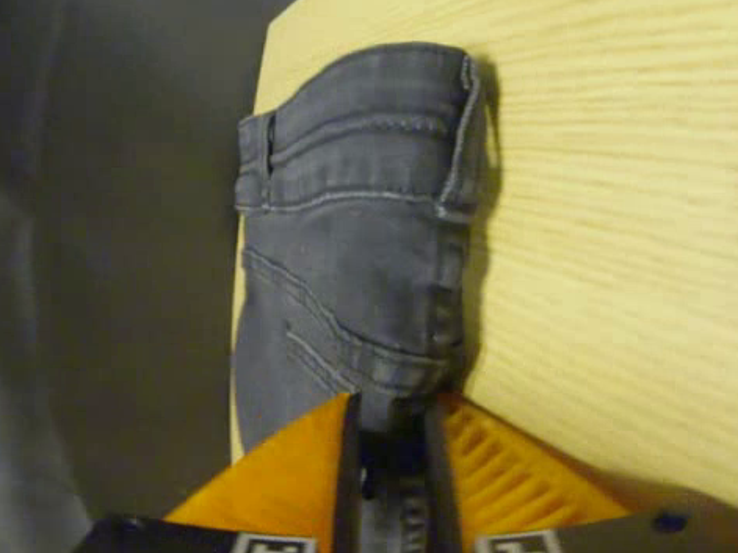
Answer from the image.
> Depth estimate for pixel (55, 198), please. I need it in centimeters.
36.7 centimeters from the camera.
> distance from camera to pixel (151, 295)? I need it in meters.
Pixel (151, 295) sits about 0.434 meters away.
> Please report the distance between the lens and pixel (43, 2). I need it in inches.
Estimated at 12.3 inches.
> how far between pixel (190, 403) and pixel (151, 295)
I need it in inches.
approx 5.4 inches
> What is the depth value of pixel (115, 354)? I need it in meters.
Looks like 0.428 meters.
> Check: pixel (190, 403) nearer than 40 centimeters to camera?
No.
